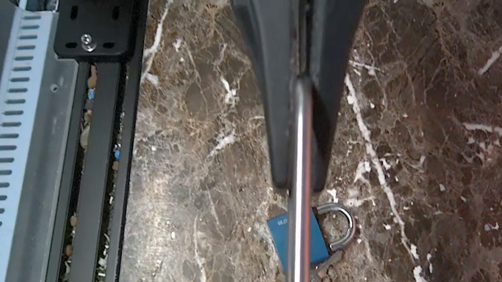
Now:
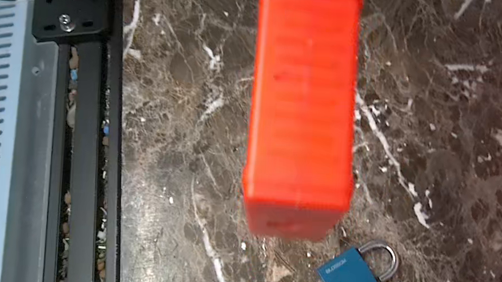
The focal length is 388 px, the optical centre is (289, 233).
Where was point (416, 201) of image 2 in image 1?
[417, 263]
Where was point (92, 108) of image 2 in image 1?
[105, 131]
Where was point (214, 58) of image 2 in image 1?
[230, 92]
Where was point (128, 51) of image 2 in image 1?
[146, 76]
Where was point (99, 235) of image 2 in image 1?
[100, 262]
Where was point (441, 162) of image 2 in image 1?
[447, 226]
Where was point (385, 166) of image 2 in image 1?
[389, 224]
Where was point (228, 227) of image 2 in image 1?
[226, 269]
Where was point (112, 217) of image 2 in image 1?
[114, 246]
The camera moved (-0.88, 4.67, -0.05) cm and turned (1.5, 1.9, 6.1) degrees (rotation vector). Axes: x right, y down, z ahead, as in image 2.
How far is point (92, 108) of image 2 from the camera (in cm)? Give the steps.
Same point in image 1: (105, 131)
Lens distortion: small, but non-square pixels can throw off triangulation
Depth ≈ 34.7 cm
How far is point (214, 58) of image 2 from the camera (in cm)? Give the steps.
Same point in image 1: (230, 92)
Lens distortion: small, but non-square pixels can throw off triangulation
Depth ≈ 36.3 cm
